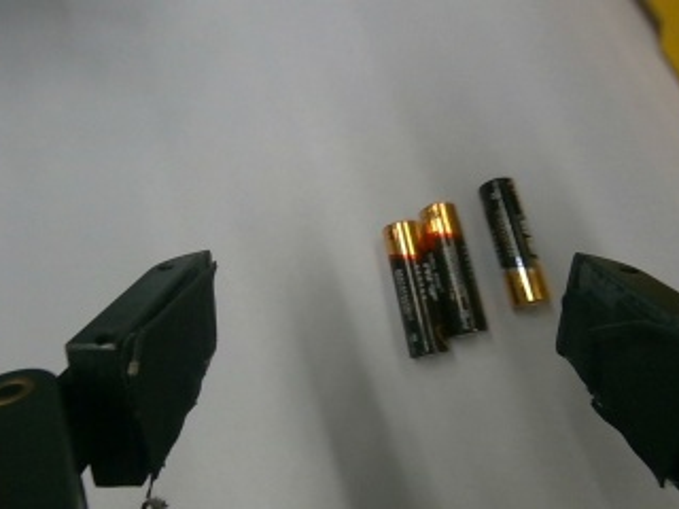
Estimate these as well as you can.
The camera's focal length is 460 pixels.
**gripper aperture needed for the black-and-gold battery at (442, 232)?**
about 1.3 centimeters

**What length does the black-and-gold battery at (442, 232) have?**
about 4.9 centimeters

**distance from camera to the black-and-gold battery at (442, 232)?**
about 16.9 centimeters

